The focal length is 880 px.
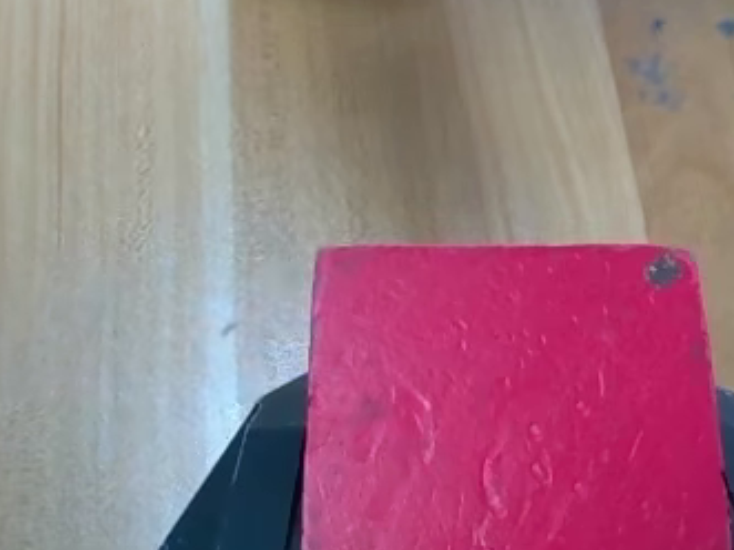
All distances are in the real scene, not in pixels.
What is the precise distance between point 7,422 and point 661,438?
0.137m

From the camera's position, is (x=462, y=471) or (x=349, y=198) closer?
(x=462, y=471)

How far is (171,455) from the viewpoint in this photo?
0.170 m

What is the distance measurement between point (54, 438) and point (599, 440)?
120mm

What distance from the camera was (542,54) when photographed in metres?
0.194

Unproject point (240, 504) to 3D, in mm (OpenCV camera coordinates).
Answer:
(-15, 26, 99)

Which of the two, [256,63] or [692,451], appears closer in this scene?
[692,451]

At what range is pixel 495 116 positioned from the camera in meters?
0.190

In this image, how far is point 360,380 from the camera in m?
0.104

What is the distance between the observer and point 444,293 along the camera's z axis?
109 mm

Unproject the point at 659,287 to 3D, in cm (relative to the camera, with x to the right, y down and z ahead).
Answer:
(3.6, 0.2, 10.7)

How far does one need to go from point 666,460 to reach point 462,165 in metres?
0.101

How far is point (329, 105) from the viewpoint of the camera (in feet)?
0.656

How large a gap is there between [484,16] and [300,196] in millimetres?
59

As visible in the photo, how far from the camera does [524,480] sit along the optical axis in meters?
0.097

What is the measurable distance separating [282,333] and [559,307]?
82 millimetres

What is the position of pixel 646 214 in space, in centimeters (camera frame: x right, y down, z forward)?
(5.5, -1.2, 17.1)

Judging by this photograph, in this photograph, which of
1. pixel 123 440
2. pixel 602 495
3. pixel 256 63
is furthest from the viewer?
pixel 256 63

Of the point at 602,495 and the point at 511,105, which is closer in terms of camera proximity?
the point at 602,495

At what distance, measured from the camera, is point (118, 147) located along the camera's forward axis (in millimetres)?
206

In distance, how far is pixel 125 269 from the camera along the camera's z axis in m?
0.191

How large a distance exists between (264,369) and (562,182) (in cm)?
7.1

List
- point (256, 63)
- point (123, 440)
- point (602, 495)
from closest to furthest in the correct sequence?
point (602, 495) < point (123, 440) < point (256, 63)
